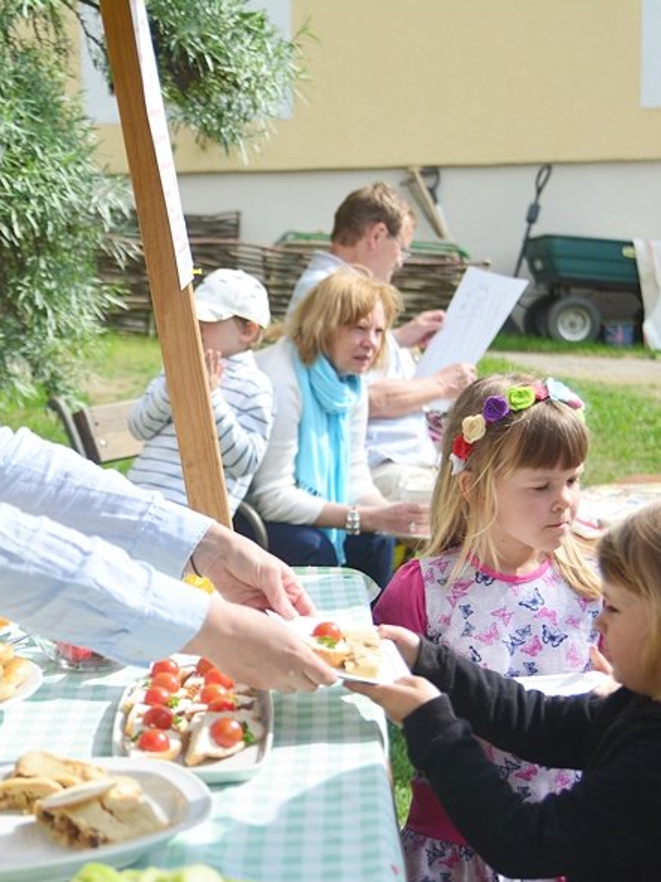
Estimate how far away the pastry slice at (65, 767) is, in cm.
171.5
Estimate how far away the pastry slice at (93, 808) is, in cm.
162.8
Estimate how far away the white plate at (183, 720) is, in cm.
192.9
